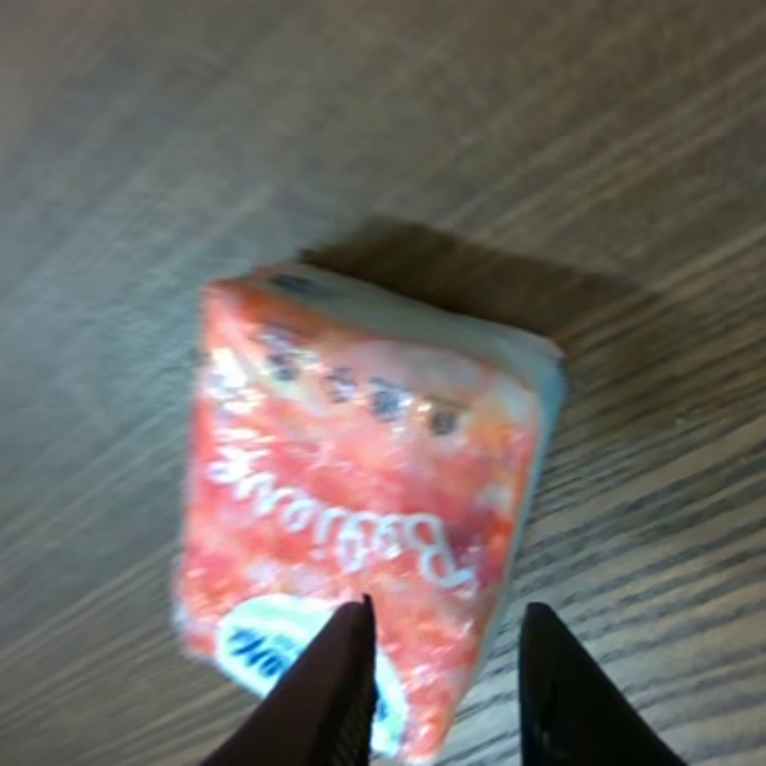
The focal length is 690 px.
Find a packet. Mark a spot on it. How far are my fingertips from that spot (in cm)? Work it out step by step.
Where the fingertips would meet: pixel (445, 634), depth ≈ 9.5 cm
Packet: pixel (379, 401), depth ≈ 9.6 cm
Ahead = object depth - fingertip depth = 9.6 - 9.5 = 0.1 cm
Right of the fingertips ≈ -0.9 cm
Down from the fingertips ≈ -3.2 cm
Total distance = √(ahead² + right² + down²) = √(0.1² + (-0.9)² + (-3.2)²) = 3.3 cm
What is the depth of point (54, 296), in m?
0.14
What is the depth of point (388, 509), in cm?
10.1
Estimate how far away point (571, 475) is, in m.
0.12
